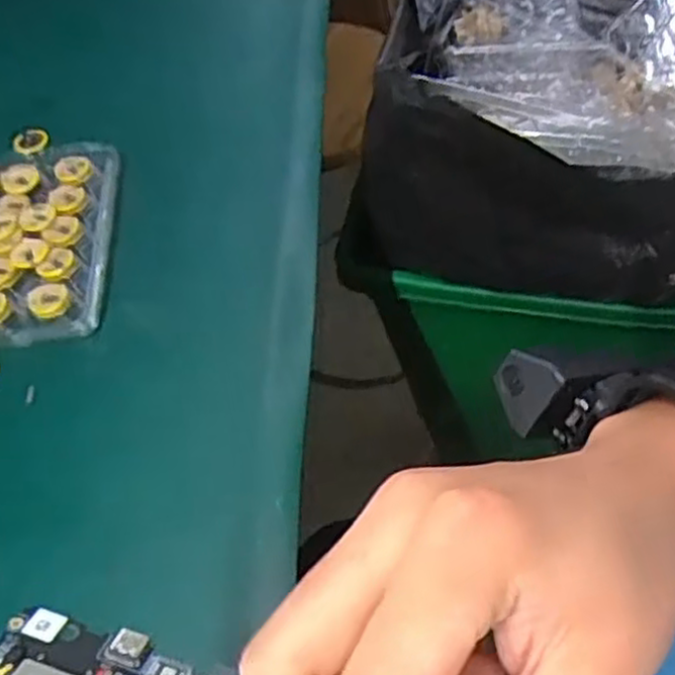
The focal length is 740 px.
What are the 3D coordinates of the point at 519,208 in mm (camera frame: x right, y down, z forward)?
(128, -86, 489)

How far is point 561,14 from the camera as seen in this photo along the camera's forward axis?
2.374 feet

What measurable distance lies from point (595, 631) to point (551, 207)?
344 mm

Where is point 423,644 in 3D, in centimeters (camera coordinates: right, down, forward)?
(2.1, 6.9, 16.0)

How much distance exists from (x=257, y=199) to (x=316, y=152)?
0.05 metres

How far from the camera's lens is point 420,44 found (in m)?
0.72

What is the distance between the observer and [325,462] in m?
1.03

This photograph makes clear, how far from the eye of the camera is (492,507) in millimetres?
166

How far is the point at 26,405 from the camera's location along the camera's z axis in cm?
40.6

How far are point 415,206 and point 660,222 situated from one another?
0.18 metres

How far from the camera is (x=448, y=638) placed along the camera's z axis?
161 mm

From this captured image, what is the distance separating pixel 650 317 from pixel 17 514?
1.409 feet

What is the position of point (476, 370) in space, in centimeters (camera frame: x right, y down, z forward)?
(14.1, 3.3, 70.0)

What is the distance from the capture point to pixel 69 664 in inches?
8.23

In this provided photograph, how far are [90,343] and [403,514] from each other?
0.937ft

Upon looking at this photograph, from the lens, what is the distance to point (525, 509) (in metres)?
0.17

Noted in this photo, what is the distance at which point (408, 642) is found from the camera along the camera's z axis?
160 mm

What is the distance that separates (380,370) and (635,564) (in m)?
1.13
